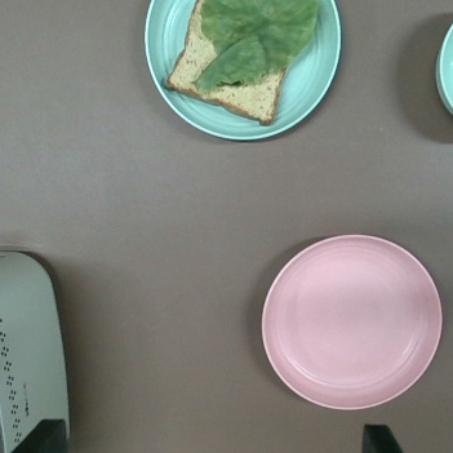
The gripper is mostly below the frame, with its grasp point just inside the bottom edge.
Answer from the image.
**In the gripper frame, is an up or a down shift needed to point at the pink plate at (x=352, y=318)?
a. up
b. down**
b

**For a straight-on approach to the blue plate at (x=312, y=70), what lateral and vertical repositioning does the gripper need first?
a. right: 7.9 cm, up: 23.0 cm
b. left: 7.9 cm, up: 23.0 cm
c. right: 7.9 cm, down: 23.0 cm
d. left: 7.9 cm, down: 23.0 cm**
a

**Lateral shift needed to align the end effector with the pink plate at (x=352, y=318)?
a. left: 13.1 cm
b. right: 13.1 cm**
b

